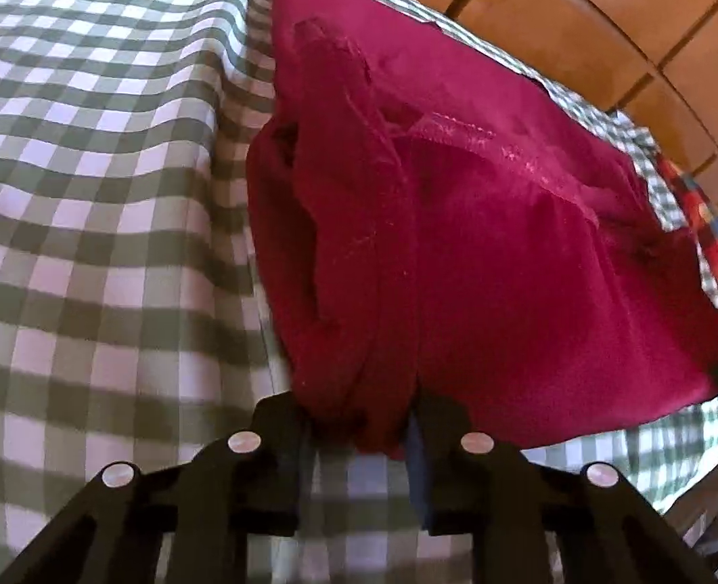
### Depth of the surface at (x=193, y=391) from the viewer, in cm? A rough figure will do.
12

### Depth of the surface at (x=165, y=339) from the viewer, in cm? A rough figure will do.
12

### Depth of the surface at (x=655, y=134) from the viewer, in cm? A rough figure will do.
68

